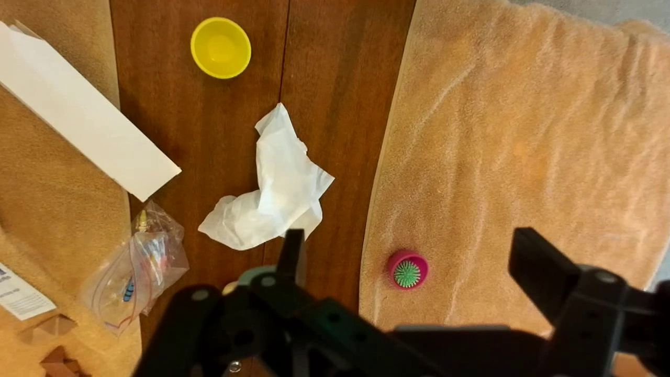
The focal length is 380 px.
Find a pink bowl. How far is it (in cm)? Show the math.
Position in the image: (423, 261)
Opposite edges: (386, 269), (428, 269)
Size in pixels = 428 - 386 = 42 px
Physical size ~ 6.2 cm
Distance = focal length * physical size / size in pixels = 380 * 6.2 / 42 = 56.1 cm
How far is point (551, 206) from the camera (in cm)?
62.2
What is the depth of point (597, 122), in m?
0.591
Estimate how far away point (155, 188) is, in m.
0.426
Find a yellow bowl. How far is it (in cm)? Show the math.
Position in the image: (221, 48)
Opposite edges: (190, 48), (250, 48)
Size in pixels = 250 - 190 = 60 px
Physical size ~ 6.1 cm
Distance = focal length * physical size / size in pixels = 380 * 6.1 / 60 = 38.6 cm
